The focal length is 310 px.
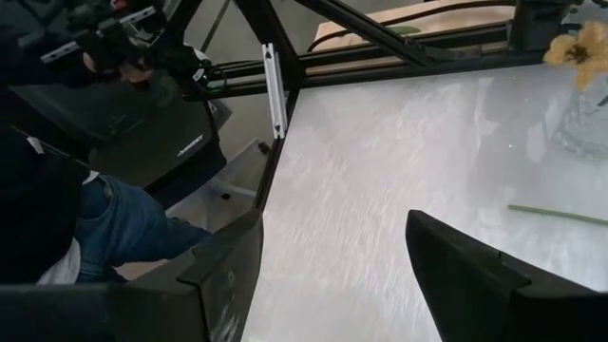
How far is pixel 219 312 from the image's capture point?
0.224 feet

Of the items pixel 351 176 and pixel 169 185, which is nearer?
pixel 351 176

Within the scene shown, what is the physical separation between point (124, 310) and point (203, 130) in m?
1.102

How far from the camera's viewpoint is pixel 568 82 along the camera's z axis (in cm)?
38.9

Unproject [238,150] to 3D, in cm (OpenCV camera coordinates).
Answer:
(-37.4, -12.5, 167.8)

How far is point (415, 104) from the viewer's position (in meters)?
0.461

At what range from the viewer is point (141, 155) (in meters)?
1.142

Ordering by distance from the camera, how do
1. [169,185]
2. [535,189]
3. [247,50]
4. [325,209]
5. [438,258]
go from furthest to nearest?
[247,50] → [169,185] → [325,209] → [535,189] → [438,258]

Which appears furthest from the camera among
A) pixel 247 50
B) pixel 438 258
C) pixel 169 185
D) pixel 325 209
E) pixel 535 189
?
pixel 247 50

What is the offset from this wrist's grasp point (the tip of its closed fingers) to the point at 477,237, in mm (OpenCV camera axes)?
(180, 53, 234)

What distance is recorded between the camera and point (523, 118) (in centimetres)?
38.8

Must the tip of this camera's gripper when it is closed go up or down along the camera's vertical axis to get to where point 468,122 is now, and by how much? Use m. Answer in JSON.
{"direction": "up", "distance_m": 0.088}

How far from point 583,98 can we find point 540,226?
18.1 cm

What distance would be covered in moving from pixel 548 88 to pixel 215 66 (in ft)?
1.977

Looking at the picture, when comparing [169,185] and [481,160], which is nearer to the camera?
[481,160]

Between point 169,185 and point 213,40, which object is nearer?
point 169,185

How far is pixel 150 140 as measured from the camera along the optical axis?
116.5 centimetres

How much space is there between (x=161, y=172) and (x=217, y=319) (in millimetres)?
1086

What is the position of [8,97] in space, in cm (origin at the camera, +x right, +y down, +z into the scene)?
(-105.5, -26.8, 107.2)

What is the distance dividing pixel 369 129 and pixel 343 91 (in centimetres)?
10.0

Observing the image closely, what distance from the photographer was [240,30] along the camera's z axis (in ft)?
8.105

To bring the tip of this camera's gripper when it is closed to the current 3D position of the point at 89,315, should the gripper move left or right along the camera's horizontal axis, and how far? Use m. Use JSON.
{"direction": "left", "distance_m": 0.035}

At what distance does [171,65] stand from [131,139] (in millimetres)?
776

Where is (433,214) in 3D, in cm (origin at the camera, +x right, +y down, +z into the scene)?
(15.3, 5.0, 37.3)

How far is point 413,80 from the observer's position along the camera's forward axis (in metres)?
0.484

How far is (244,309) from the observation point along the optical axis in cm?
8.7

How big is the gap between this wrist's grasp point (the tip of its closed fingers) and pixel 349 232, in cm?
30.4
